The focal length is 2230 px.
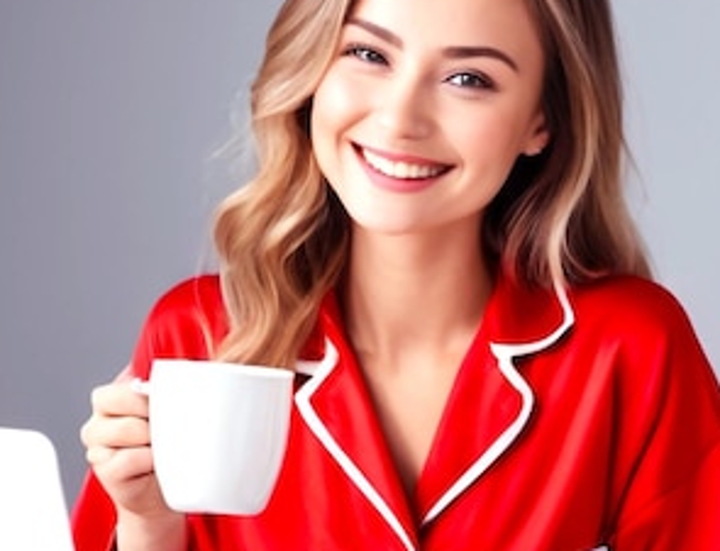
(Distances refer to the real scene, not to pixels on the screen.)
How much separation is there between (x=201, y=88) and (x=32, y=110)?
242 mm

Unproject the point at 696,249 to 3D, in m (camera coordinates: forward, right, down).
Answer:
(2.97, 0.45, -0.03)

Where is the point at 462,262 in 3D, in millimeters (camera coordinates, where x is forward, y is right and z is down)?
(1854, 85, -11)

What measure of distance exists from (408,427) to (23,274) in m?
1.48

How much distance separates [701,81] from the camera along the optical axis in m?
2.97

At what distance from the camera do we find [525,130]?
5.94 feet

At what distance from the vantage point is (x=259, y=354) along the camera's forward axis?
1.79 meters

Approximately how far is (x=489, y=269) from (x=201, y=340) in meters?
0.26

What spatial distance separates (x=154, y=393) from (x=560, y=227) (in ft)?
1.71

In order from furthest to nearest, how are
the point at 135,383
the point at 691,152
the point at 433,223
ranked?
the point at 691,152, the point at 433,223, the point at 135,383

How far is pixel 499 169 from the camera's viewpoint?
5.82ft

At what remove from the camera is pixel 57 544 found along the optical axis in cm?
130

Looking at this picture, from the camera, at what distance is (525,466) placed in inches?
67.6

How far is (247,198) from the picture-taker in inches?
74.0

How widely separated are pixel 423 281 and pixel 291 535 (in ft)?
0.82

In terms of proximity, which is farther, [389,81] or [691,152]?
[691,152]

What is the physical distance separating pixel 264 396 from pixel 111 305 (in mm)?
1805

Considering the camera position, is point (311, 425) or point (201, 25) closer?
point (311, 425)

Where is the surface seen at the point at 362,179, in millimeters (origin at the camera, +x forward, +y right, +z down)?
(1759, 2, -76)

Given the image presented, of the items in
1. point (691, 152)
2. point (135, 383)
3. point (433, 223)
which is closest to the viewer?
point (135, 383)

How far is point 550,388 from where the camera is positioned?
1749 mm

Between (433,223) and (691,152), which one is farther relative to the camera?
(691,152)

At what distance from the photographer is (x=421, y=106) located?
1.74 meters
